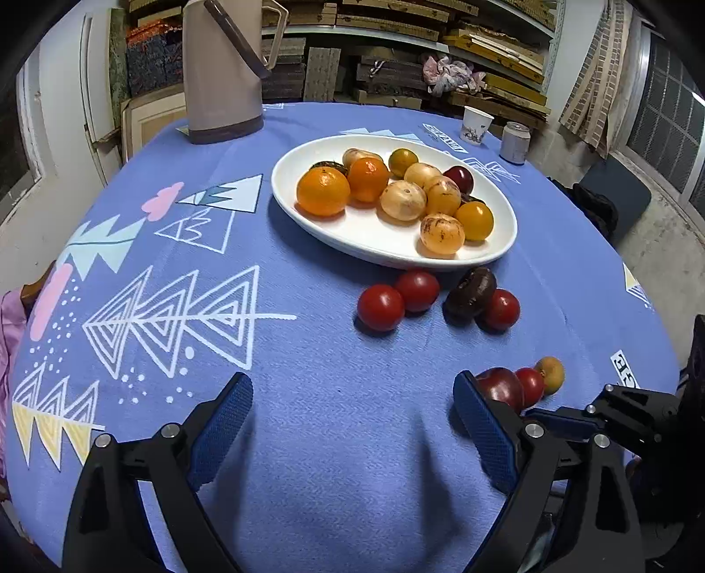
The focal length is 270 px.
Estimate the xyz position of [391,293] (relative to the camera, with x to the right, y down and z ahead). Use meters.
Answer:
(0.024, -0.004, 0.169)

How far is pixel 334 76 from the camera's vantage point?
1052mm

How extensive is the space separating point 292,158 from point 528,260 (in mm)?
289

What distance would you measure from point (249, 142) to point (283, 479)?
467mm

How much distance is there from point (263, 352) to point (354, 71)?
1577 millimetres

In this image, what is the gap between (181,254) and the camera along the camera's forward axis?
206mm

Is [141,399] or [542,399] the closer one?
[141,399]

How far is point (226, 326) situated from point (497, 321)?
19.2cm

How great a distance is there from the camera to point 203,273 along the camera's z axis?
0.196 metres

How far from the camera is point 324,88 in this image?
43.51 inches

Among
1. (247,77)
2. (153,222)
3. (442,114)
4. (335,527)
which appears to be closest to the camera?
(335,527)

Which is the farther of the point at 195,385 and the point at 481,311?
the point at 481,311

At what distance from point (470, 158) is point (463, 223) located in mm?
318

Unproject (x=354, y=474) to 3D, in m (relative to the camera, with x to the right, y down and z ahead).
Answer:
(0.001, 0.093, 0.123)

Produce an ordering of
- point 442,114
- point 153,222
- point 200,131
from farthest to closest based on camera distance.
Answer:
point 442,114 > point 200,131 > point 153,222

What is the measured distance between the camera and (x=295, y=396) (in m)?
0.147

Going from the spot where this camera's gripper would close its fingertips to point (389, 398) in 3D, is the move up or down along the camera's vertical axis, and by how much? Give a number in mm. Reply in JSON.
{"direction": "down", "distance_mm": 24}

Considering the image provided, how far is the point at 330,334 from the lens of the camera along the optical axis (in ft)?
0.580

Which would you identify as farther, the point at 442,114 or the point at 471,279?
the point at 442,114

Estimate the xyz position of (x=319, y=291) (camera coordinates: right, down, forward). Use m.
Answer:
(-0.025, -0.006, 0.198)

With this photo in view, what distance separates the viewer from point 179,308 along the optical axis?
173 mm

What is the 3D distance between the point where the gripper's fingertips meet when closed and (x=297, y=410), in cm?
4.4

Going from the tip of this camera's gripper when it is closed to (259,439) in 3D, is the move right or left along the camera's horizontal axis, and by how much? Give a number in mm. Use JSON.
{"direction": "left", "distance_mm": 52}

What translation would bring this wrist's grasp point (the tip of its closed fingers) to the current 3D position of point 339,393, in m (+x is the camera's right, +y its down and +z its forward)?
(-0.008, 0.020, 0.022)

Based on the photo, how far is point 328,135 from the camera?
1.348 ft

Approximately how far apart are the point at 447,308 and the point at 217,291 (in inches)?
6.87

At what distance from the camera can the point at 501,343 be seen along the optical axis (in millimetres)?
187
